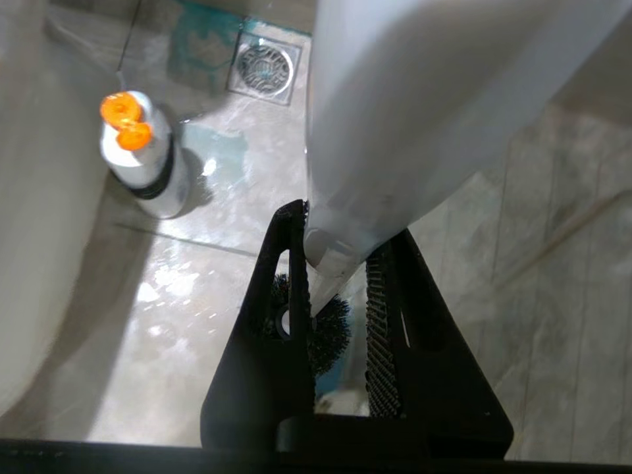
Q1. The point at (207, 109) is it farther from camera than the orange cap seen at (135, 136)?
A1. Yes

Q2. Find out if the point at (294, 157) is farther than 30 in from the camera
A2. No

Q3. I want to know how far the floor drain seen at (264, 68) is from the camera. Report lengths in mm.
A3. 651 mm

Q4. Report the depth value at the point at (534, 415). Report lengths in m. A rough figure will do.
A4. 0.64 m

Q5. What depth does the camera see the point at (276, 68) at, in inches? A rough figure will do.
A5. 26 in

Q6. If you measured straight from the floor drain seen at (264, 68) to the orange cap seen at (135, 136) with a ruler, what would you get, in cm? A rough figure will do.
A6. 37 cm

